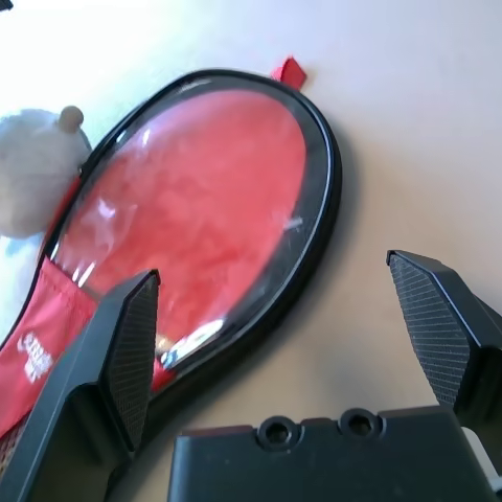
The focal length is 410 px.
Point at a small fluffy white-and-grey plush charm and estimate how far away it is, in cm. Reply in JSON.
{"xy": [29, 156], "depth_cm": 26.3}
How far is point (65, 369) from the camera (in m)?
0.085
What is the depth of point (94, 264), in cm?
23.9
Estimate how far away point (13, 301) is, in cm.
27.1
